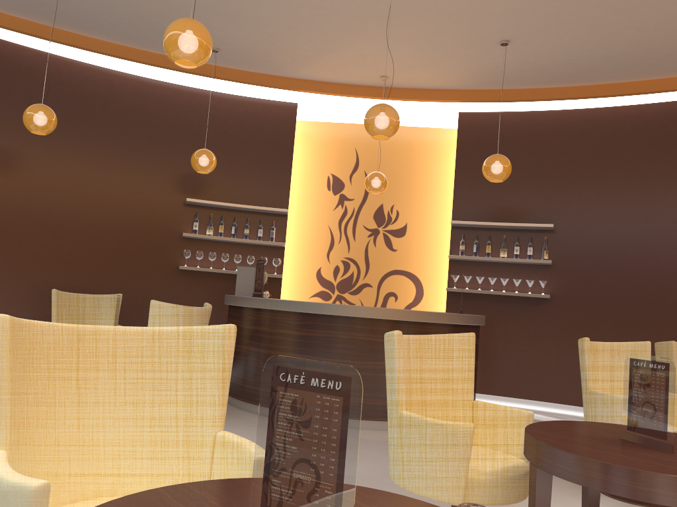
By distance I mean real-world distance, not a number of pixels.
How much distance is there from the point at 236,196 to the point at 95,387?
6173 millimetres

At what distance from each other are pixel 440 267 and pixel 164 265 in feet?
12.6

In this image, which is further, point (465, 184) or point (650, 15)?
point (465, 184)

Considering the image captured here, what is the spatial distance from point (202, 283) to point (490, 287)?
3741mm

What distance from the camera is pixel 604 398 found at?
378 centimetres

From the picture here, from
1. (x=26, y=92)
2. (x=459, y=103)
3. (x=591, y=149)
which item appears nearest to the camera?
(x=26, y=92)

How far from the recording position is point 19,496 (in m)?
1.27

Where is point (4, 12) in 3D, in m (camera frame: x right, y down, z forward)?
(-3.68, -2.66, 6.47)

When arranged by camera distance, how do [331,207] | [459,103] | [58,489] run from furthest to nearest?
[331,207], [459,103], [58,489]

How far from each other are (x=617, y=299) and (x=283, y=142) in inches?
184

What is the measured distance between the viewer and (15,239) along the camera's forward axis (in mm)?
6746

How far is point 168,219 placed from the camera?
7.59 m

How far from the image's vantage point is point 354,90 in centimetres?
776

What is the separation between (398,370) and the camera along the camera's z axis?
8.33 feet

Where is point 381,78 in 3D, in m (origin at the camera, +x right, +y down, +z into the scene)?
(0.54, -2.22, 7.43)

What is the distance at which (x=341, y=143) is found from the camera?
8769mm

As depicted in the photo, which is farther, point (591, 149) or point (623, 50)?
point (591, 149)

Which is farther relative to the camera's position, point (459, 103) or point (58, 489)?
point (459, 103)

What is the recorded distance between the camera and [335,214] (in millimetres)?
8684

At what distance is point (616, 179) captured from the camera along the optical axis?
714 centimetres

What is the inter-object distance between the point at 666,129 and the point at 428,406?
571 cm

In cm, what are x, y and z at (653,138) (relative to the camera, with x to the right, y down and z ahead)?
(376, -137, 699)

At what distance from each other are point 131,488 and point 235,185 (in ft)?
20.6
